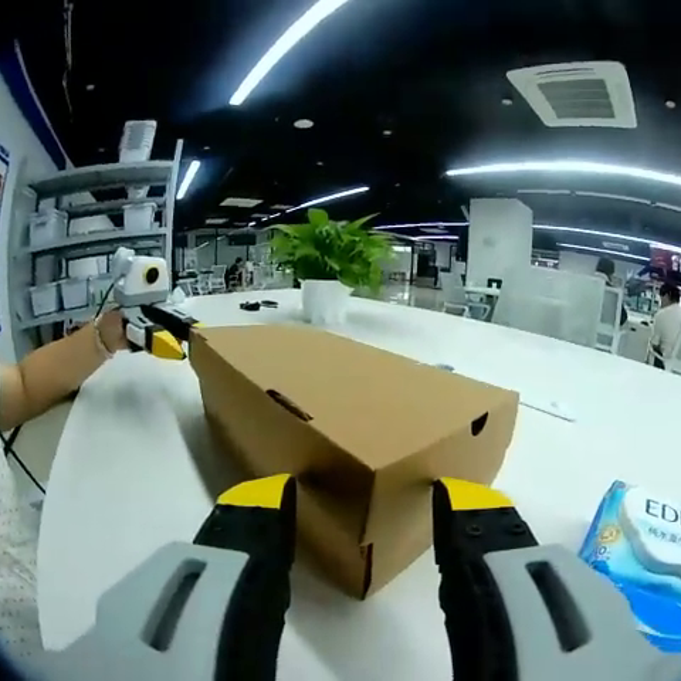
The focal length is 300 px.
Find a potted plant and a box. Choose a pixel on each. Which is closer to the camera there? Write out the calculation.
Potted plant: pixel (334, 256), depth ≈ 77.6 cm
Box: pixel (365, 422), depth ≈ 12.8 cm
Compare the depths: 12.8 < 77.6
Answer: box
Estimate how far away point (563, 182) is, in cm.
305.6
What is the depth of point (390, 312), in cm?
112.7
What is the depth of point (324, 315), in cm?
84.9
